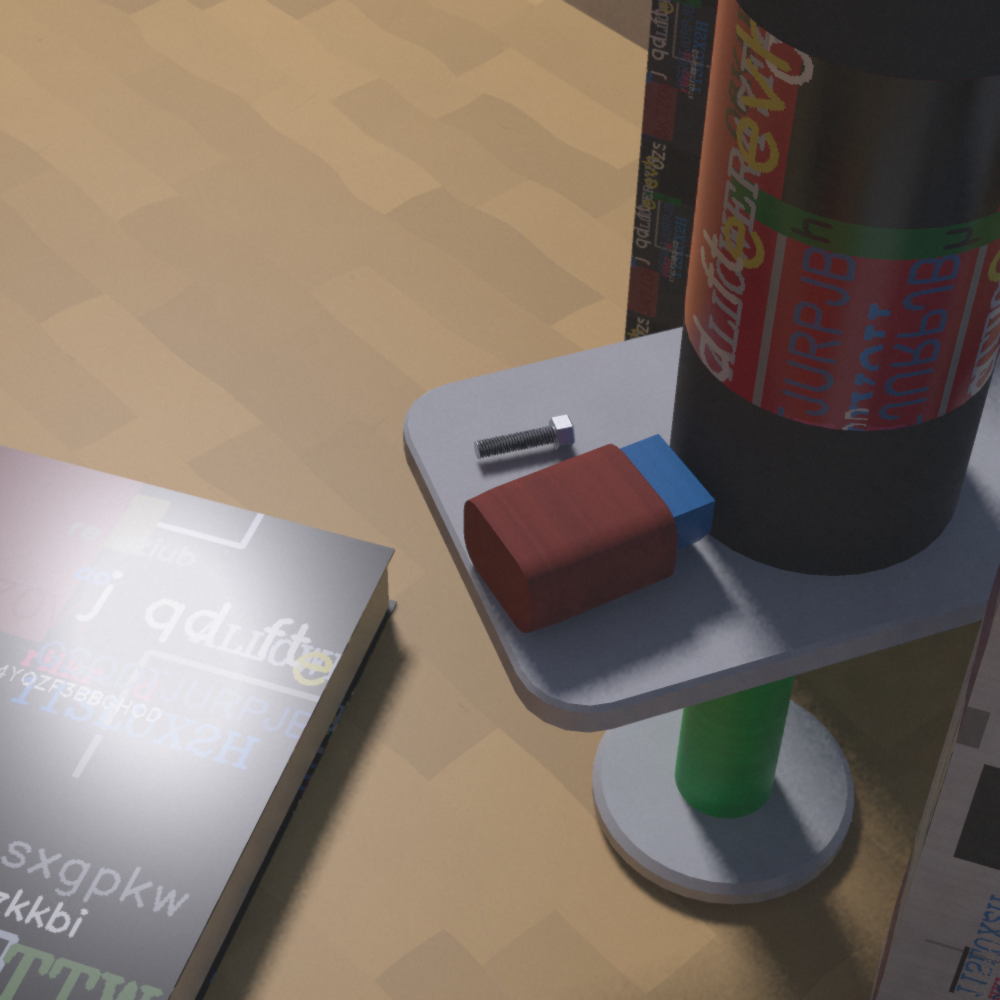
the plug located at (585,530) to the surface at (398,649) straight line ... 7 in
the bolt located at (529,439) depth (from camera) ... 16 in
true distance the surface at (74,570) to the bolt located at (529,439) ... 6 in
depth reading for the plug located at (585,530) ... 14 in
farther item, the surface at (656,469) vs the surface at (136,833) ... the surface at (136,833)
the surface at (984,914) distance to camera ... 15 in
